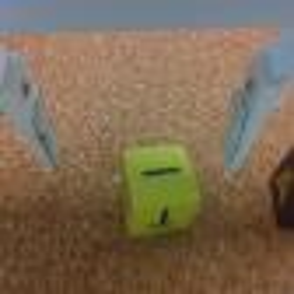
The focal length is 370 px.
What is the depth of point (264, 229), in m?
0.214
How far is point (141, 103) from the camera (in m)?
0.262
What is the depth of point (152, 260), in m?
0.195
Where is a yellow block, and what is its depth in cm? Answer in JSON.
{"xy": [162, 190], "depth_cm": 18.0}
